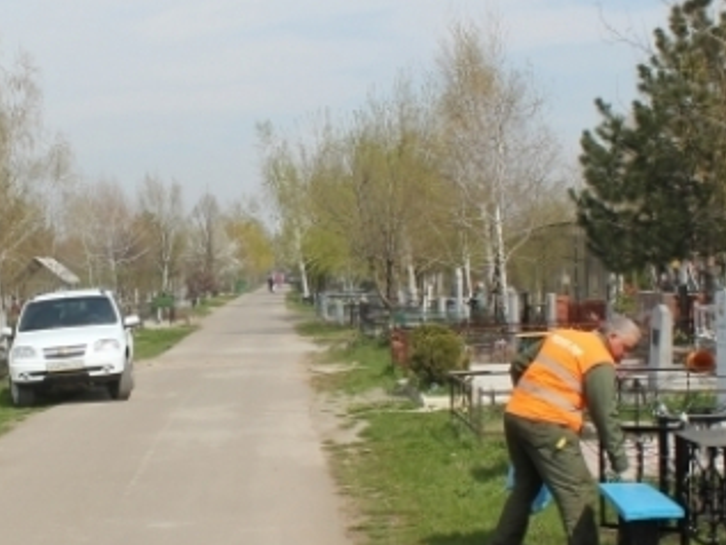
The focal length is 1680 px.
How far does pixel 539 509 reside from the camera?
486 inches

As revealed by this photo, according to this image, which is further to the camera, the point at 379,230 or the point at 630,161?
the point at 379,230

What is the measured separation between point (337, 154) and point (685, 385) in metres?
42.4

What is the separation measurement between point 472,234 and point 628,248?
13.2 m

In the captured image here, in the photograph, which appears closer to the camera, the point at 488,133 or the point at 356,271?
the point at 488,133

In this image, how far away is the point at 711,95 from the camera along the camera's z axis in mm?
36984

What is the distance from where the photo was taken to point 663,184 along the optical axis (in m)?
38.7

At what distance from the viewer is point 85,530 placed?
12.6m

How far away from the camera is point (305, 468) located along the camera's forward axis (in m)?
16.9

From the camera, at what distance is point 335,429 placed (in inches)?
847

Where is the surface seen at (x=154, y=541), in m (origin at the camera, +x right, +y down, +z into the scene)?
(-1.49, 1.93, 11.94)

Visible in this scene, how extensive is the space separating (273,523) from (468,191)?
34415 millimetres

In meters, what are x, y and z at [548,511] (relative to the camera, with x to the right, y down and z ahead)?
(1.34, 1.74, 12.33)

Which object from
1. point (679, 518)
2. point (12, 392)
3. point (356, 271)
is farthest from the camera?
point (356, 271)

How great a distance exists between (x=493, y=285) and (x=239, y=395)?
22.8 metres

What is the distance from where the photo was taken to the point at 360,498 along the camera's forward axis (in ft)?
47.7

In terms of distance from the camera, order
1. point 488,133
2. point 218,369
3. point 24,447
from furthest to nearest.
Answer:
1. point 488,133
2. point 218,369
3. point 24,447

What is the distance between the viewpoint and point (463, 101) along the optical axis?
46.0 metres

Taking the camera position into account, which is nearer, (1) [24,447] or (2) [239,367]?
(1) [24,447]

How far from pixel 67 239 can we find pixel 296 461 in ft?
189

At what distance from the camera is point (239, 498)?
14.5m

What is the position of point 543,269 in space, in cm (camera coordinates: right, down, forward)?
(646, -10, 6145)

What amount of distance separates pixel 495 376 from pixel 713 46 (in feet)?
42.5
